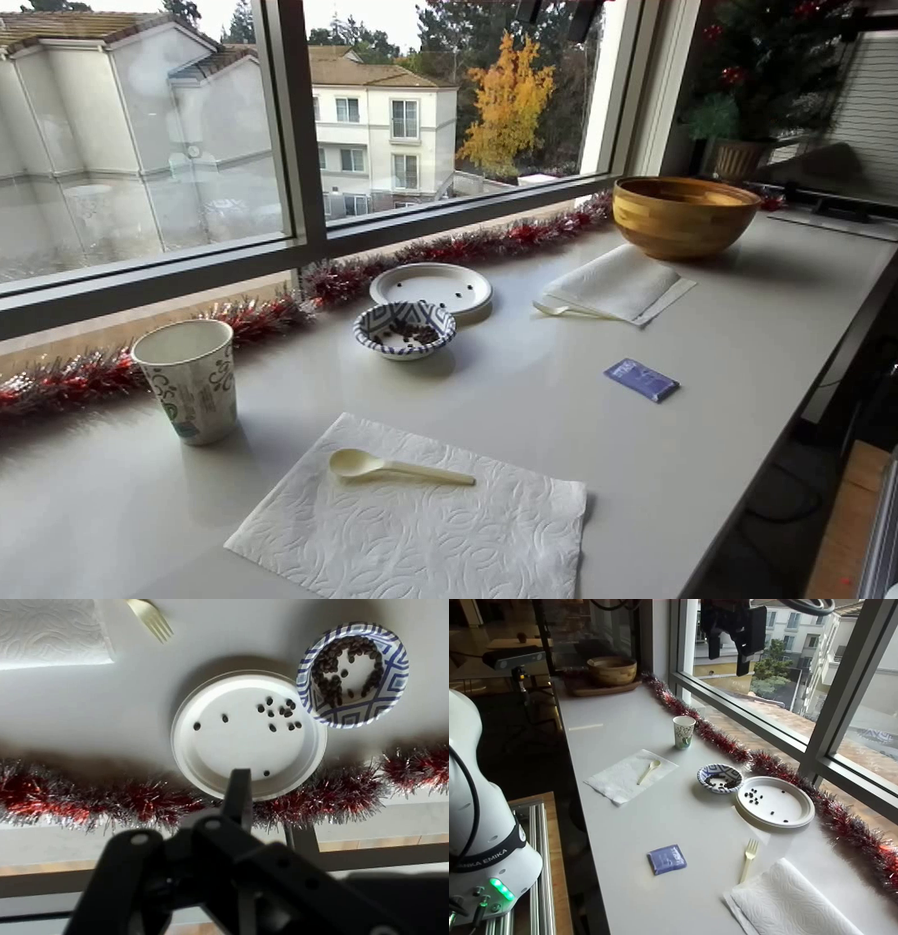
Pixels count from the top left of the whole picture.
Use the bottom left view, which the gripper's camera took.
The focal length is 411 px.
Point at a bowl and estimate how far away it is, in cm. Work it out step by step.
Pixel: (394, 669)
Opposite edges: (300, 696), (407, 653)
Size in pixels = √((407 - 300)² + (696 - 653)²) = 115 px
Actual size ≈ 14.8 cm
Depth = focal length · actual size / size in pixels = 411 · 14.8 / 115 = 52.9 cm
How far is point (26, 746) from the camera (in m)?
0.585
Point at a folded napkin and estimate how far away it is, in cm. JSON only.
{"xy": [9, 599], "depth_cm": 47.0}
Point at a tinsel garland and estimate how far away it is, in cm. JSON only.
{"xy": [445, 764], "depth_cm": 64.9}
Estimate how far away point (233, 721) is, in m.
0.593
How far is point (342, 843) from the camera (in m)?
0.756
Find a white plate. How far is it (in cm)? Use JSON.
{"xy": [232, 747], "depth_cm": 61.6}
